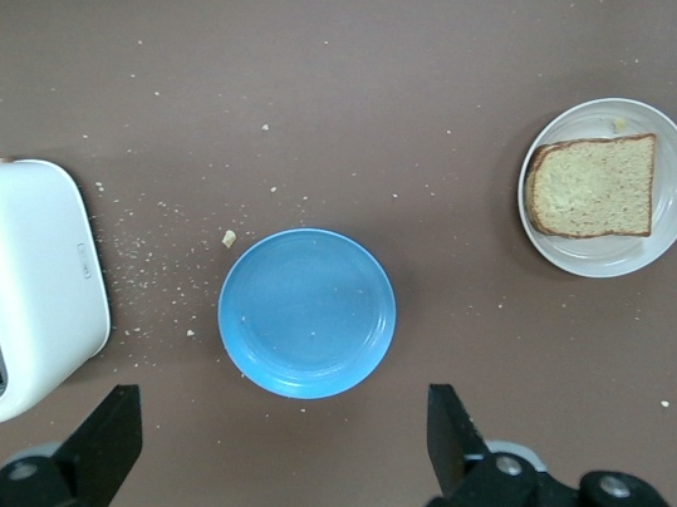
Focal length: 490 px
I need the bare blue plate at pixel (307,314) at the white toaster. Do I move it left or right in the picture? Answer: Left.
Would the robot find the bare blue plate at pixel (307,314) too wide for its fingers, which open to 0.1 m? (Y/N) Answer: Y.
